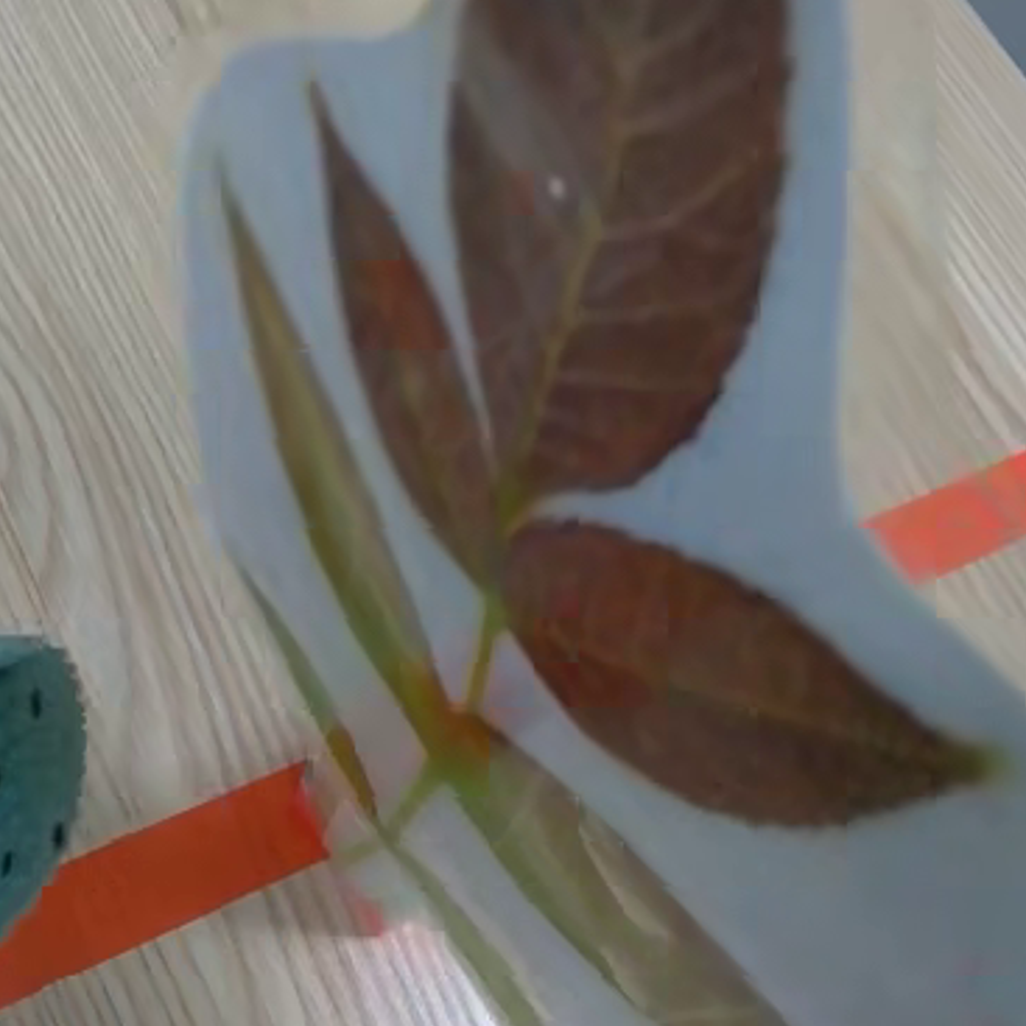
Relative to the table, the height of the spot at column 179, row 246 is 0 millimetres.
